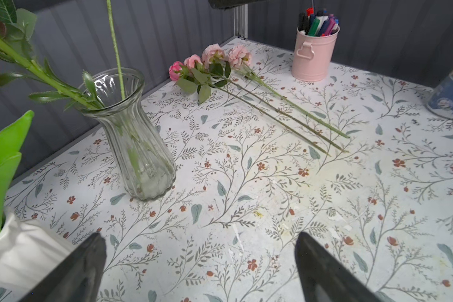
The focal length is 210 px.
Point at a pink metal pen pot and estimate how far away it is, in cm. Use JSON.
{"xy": [314, 49], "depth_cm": 51.1}
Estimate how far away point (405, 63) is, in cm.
55.2
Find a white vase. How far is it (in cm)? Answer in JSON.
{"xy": [28, 249], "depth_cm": 21.7}
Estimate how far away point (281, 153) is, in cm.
42.7
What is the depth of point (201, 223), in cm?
35.5
